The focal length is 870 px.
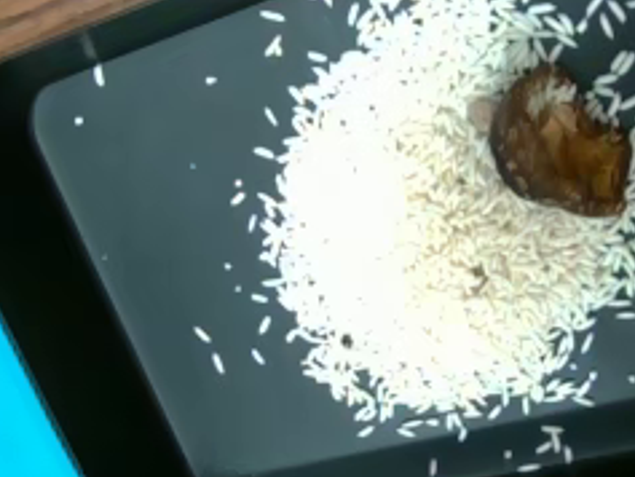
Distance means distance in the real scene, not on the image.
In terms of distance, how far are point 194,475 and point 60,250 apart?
3.72 inches

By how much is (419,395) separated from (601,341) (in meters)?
0.059

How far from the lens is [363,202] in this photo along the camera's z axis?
0.849ft

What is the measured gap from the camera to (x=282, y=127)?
0.257 meters

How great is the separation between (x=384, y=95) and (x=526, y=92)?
0.131 ft

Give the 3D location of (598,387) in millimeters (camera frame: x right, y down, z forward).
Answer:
(87, 46, 265)

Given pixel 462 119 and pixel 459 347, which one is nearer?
pixel 462 119

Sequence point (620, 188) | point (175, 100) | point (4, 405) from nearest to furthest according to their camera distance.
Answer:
point (620, 188) < point (175, 100) < point (4, 405)

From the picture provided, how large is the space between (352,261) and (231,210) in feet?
0.132

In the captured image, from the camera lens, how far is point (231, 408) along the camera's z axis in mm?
297

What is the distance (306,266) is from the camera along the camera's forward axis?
271 millimetres

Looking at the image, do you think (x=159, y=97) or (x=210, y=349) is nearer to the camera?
(x=159, y=97)

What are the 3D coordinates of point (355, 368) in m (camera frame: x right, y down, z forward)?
(0.012, 0.042, 0.280)

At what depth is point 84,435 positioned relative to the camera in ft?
0.914

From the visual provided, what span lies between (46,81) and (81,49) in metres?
0.016

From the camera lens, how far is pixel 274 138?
0.259 m

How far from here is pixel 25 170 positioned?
0.895 feet

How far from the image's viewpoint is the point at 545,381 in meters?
0.267

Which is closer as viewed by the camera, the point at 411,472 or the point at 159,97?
the point at 159,97

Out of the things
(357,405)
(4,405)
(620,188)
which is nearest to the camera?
(620,188)

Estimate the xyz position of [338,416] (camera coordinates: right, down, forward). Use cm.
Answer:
(0.7, 6.0, 28.9)

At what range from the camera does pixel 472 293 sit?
10.25 inches

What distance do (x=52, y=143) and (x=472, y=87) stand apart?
5.16 inches
